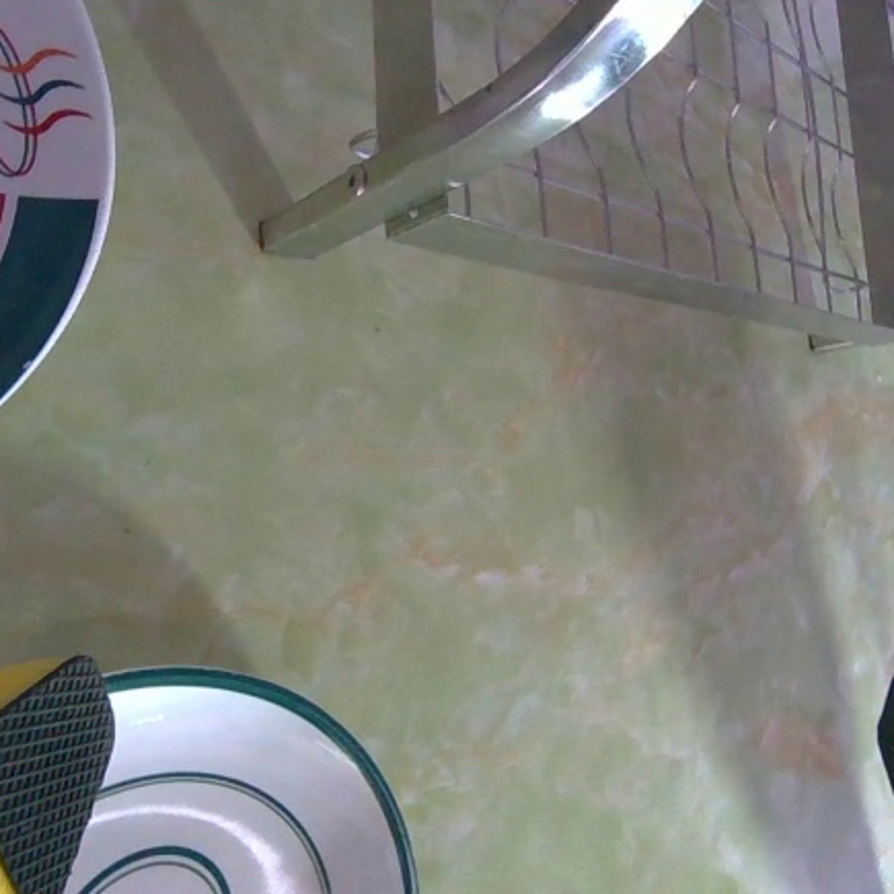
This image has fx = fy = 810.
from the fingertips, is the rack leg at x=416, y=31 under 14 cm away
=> No.
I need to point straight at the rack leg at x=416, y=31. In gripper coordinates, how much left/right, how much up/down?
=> 2.5 cm left and 5.2 cm up.
